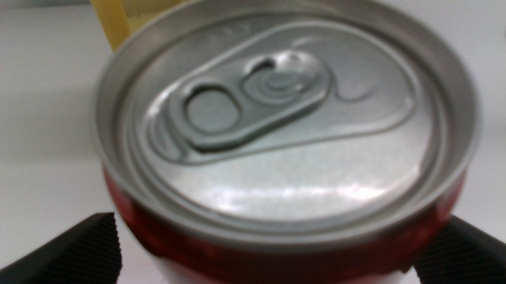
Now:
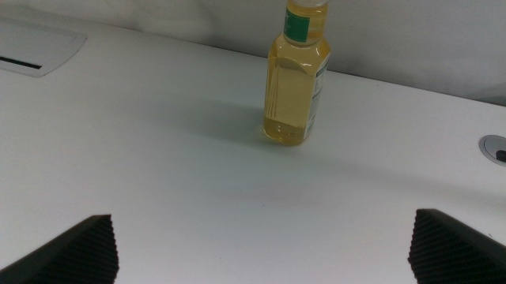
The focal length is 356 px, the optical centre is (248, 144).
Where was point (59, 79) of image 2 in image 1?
out of view
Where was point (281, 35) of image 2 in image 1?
out of view
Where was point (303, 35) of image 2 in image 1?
out of view
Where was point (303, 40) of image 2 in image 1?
out of view
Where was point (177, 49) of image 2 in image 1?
out of view
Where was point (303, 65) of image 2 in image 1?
out of view
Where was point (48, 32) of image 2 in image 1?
out of view
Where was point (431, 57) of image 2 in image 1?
out of view
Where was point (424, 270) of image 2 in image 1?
on the gripper
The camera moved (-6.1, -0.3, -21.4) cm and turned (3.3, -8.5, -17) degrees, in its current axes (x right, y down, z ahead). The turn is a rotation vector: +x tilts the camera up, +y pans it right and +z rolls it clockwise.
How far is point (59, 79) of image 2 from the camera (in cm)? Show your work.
Match in image 1: out of view, so can't triangulate
Depth ≈ 53.0 cm
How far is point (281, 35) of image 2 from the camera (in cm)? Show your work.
Match in image 1: out of view, so can't triangulate
Depth ≈ 37.7 cm
